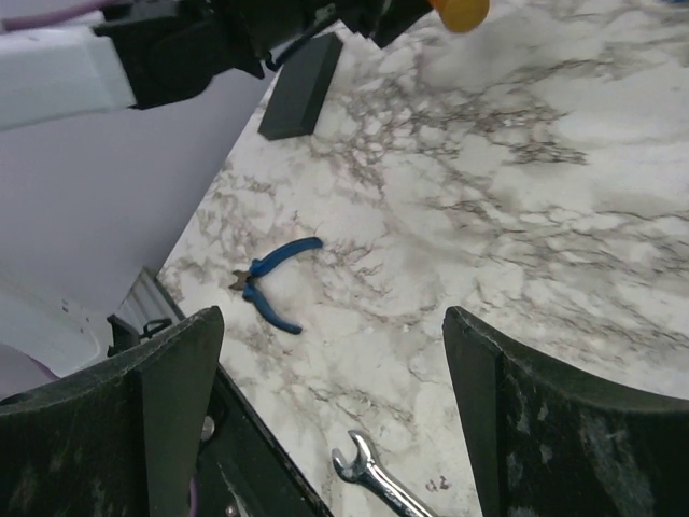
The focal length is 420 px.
**Which is nearer to us in this shot, the point at column 438, row 317 or the point at column 418, row 49?**
the point at column 438, row 317

**Which is nearer to us in this shot, the point at column 466, row 365 or the point at column 240, row 371?**
the point at column 466, row 365

**Which is nearer to us in this shot, the point at column 273, row 278 or the point at column 387, row 310?**
the point at column 387, row 310

